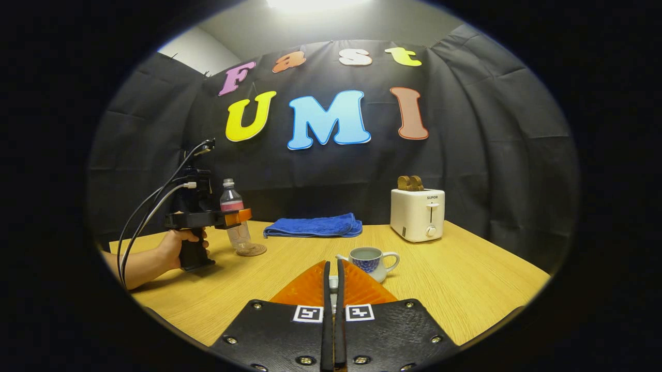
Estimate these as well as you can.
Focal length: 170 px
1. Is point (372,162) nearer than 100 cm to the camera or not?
Yes.
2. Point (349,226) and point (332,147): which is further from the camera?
Point (332,147).
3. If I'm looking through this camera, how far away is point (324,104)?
65.7 cm.
